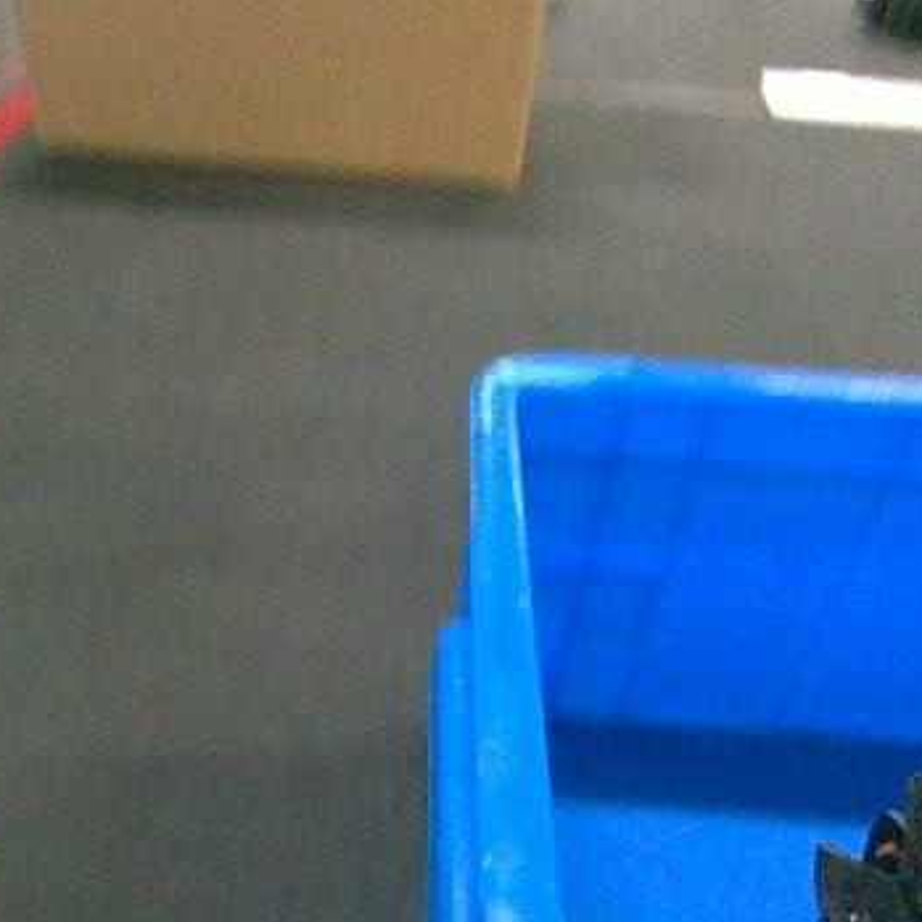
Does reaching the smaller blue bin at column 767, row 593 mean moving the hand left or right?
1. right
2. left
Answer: 1
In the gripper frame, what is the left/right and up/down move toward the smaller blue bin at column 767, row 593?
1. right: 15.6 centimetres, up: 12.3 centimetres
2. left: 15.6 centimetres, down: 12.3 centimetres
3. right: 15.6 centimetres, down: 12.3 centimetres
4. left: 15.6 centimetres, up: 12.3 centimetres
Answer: 3
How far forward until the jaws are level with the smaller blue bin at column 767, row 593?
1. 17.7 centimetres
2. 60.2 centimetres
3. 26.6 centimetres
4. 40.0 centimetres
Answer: 3
